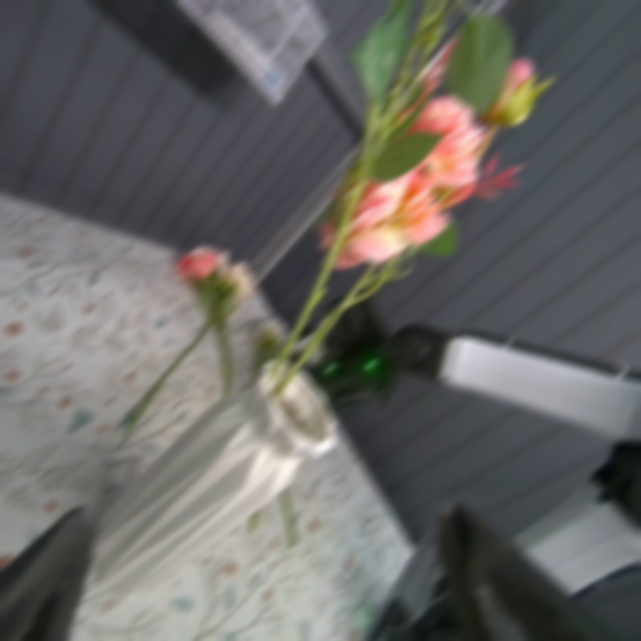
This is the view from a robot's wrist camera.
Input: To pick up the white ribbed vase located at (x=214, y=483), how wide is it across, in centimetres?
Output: 7.4 centimetres
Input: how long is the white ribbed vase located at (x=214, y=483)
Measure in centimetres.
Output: 24.7 centimetres
